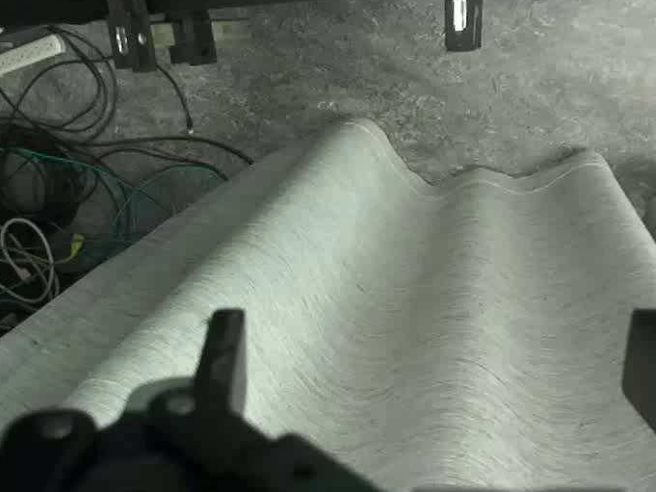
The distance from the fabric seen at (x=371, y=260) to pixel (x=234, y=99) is 83.7 centimeters.
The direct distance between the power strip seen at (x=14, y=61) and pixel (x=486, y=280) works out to 151.1 centimeters.
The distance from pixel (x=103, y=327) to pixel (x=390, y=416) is 33.2 centimeters.
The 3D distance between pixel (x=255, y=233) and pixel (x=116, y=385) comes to 33.7 centimeters.
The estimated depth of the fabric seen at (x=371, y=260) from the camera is 107.1 centimeters.
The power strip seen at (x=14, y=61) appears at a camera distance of 186.5 centimeters.
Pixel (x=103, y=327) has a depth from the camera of 77.1 centimeters.
